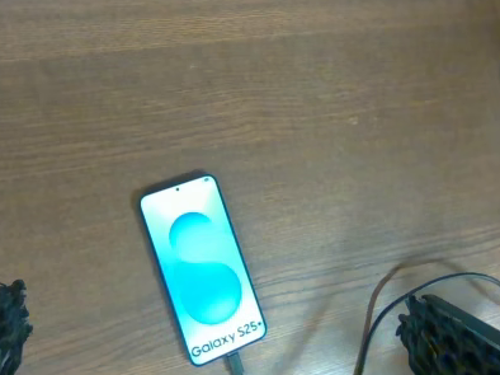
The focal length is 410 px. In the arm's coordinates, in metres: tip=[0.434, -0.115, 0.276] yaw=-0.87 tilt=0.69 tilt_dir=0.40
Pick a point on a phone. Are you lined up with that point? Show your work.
Phone: pixel (202, 271)
Going straight down, the gripper lands at: (142, 266)
Gap right in the image ≈ 0.052 m
Gap up in the image ≈ -0.003 m
Image right, in the arm's axes = (cos(yaw), sin(yaw)) = (cos(-0.87), sin(-0.87)) = (0.645, -0.764)
Image up, in the arm's axes = (-sin(yaw), cos(yaw)) = (0.764, 0.645)
Move = gap right × image right + gap up × image up = 0.052 × (0.645, -0.764) + (-0.003) × (0.764, 0.645) = (0.031, -0.042) m
New position = tip + move = (0.434, -0.115) + (0.031, -0.042) = (0.465, -0.157) m
Length of the move = √(0.031² + (-0.042)²) = 0.052 m
Lined up (within 0.02 m)? 0.052 ≥ 0.02, so no
